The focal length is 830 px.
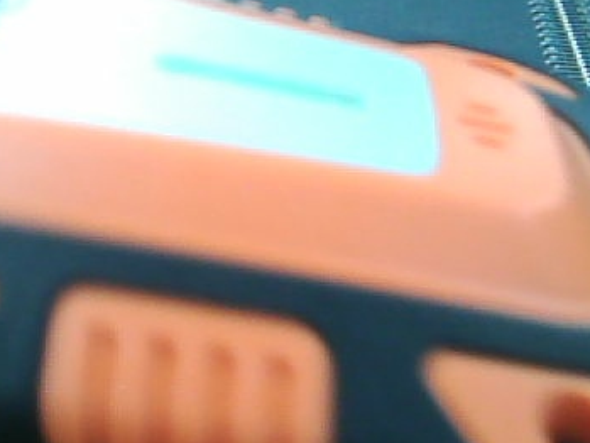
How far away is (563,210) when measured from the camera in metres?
0.065

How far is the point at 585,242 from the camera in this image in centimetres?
6.4

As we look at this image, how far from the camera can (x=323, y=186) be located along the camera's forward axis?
6.1 centimetres

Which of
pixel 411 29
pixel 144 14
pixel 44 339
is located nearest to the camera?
pixel 44 339

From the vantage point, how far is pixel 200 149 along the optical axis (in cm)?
6.0

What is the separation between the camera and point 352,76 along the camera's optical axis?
73mm

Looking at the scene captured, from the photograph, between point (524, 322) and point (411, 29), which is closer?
point (524, 322)

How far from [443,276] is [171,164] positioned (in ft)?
0.067

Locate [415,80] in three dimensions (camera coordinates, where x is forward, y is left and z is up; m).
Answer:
(0.075, -0.011, 0.013)

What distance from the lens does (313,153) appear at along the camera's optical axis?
0.205 feet

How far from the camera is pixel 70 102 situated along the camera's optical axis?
0.197 ft

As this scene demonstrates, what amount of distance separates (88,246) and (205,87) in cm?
1.9

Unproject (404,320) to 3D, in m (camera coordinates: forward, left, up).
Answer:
(0.056, -0.007, -0.006)

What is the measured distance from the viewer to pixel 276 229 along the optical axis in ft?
0.189

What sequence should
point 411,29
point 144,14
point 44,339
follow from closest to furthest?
point 44,339 < point 144,14 < point 411,29

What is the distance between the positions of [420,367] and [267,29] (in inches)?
1.40

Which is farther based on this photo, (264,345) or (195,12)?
(195,12)

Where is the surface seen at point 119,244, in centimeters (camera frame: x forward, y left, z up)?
(5.4, 1.1, -0.1)

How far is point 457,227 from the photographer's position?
0.061 meters

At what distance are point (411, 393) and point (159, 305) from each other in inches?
0.66
